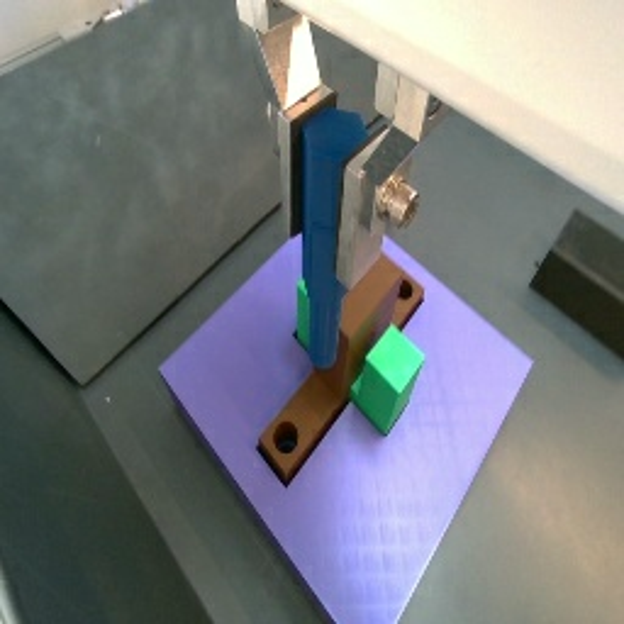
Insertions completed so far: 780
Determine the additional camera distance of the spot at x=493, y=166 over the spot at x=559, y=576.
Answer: 223 millimeters.
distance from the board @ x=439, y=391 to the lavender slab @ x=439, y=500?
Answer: 68 millimeters.
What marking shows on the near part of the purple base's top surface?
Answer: Faint grid-like lines
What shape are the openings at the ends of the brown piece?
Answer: Round
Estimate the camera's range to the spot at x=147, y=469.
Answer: 339 millimeters.
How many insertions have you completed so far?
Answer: 780 insertions
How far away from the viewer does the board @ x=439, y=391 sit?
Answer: 317 millimeters.
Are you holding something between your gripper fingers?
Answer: Yes, a blue piece
